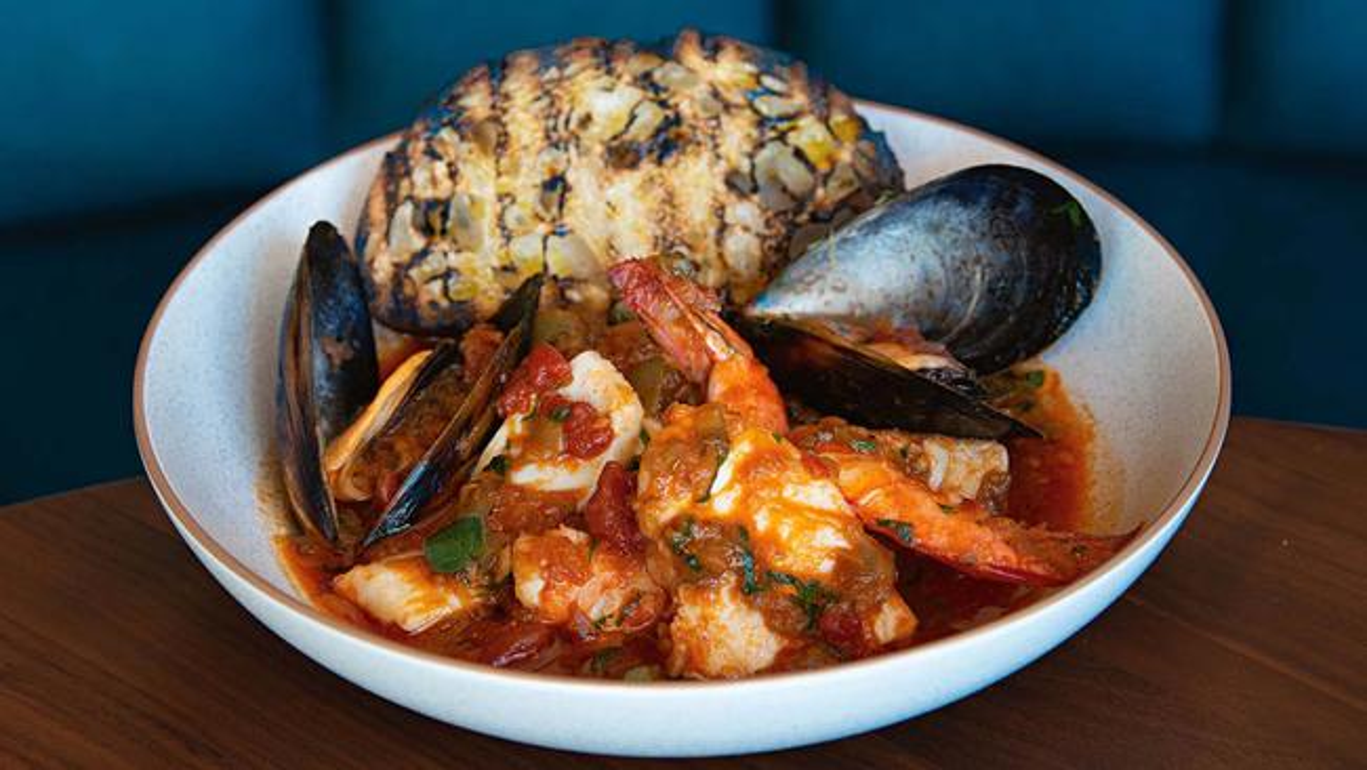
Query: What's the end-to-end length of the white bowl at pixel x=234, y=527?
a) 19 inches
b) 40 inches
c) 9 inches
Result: c
